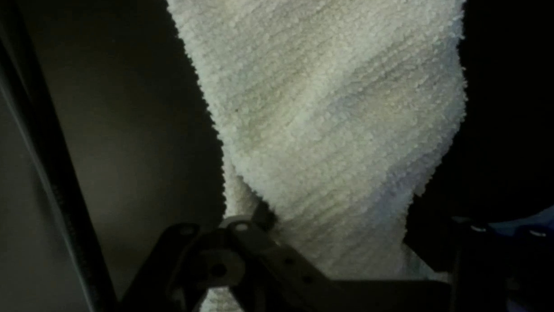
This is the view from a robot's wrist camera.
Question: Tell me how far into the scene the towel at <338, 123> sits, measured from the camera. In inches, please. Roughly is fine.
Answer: Approximately 5 inches

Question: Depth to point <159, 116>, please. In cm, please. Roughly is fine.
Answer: Approximately 16 centimeters

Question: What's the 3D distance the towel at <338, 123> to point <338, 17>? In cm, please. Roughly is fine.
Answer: Approximately 4 centimeters

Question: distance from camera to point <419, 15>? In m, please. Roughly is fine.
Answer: Approximately 0.13 meters

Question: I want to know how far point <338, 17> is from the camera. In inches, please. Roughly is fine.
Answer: Approximately 5 inches

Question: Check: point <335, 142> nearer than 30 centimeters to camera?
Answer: Yes

